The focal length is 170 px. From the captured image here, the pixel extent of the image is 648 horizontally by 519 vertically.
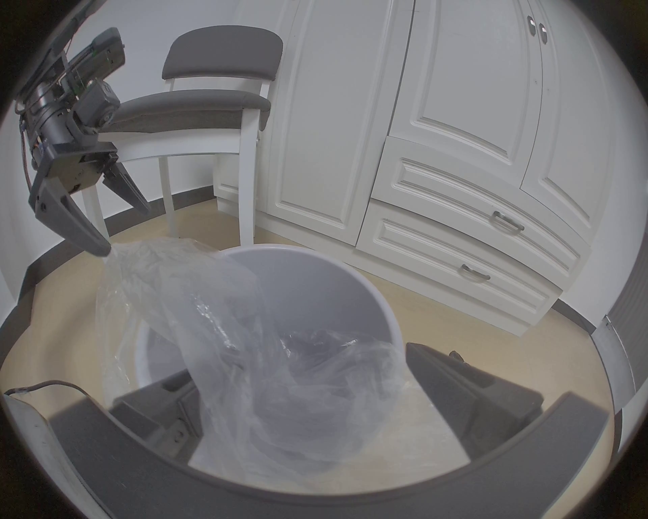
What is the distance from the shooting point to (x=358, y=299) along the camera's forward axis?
19.2 centimetres

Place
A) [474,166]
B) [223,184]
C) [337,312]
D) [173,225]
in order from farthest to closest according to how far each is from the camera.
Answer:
[223,184], [173,225], [474,166], [337,312]

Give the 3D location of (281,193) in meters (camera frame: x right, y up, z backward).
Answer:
(-0.164, 0.257, -0.640)

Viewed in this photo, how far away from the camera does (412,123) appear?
0.36 metres

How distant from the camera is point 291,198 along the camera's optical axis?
2.072ft

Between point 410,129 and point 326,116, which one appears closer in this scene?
point 410,129

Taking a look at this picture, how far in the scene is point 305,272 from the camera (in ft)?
0.76

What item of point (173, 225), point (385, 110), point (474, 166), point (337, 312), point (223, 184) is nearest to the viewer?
point (337, 312)

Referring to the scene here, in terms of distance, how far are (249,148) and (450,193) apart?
0.48 metres

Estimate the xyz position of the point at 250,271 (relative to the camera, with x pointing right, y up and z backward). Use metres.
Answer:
(-0.094, -0.015, -0.215)

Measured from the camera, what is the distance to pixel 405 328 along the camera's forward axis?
448 millimetres

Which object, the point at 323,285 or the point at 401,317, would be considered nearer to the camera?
the point at 323,285

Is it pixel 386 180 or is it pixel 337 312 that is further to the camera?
pixel 386 180

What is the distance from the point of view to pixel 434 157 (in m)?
0.37

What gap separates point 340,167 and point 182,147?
425mm

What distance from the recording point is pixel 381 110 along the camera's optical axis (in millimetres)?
373

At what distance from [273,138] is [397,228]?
0.54 m

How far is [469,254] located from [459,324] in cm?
23.8

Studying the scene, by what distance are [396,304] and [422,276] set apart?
136mm

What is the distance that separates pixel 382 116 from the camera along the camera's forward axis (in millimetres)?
380

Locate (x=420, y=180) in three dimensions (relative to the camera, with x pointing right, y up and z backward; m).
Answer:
(0.260, 0.214, -0.409)

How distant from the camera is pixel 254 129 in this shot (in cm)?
21.6

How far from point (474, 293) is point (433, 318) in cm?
17.1
